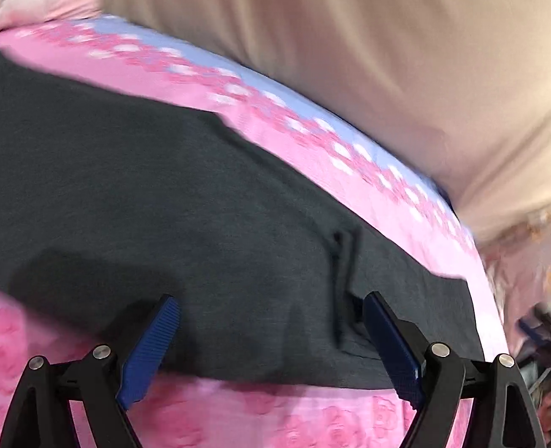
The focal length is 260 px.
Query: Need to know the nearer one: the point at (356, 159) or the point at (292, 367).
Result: point at (292, 367)
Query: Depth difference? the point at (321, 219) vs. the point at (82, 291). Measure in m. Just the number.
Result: 0.140
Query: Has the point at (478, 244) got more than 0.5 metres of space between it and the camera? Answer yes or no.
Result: yes
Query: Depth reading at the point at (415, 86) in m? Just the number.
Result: 0.372
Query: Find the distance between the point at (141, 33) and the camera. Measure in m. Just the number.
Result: 0.339
